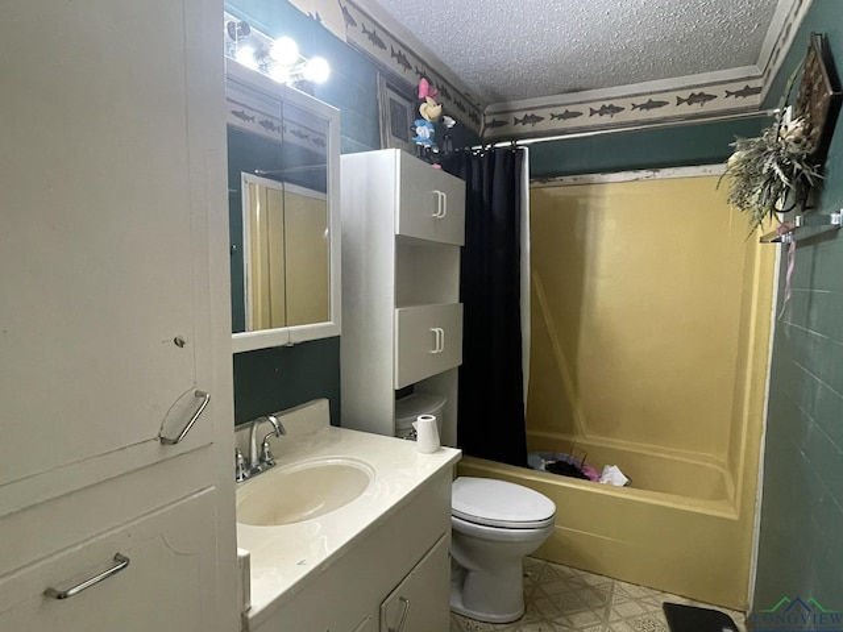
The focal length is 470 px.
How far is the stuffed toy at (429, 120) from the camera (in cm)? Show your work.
Edges: (429, 82), (422, 152)
Physical span ≈ 30.9 cm
Span in the image = √((429 - 422)² + (152 - 82)²) = 70 px
Distance from the camera = focal length × physical span / span in the image = 470 × 30.9 / 70 = 207.5 cm
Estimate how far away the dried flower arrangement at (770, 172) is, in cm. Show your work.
Edges: (726, 199), (814, 144)
Physical span ≈ 28.6 cm
Span in the image = √((814 - 726)² + (199 - 144)²) = 104 px
Distance from the camera = focal length × physical span / span in the image = 470 × 28.6 / 104 = 129.2 cm
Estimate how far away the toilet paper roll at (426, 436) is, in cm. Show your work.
Edges: (424, 414), (430, 453)
Physical span ≈ 12.2 cm
Span in the image = √((430 - 424)² + (453 - 414)²) = 39 px
Distance from the camera = focal length × physical span / span in the image = 470 × 12.2 / 39 = 147.0 cm
